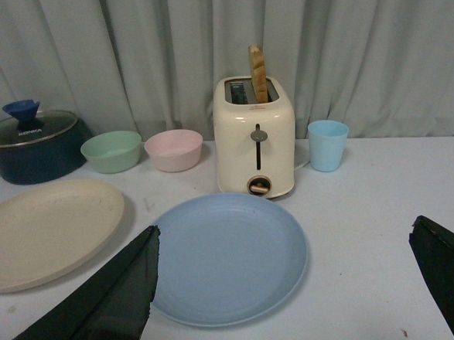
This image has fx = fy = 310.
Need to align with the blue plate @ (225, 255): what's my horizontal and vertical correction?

39 millimetres to the left and 257 millimetres down

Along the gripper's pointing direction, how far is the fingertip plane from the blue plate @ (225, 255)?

221 millimetres

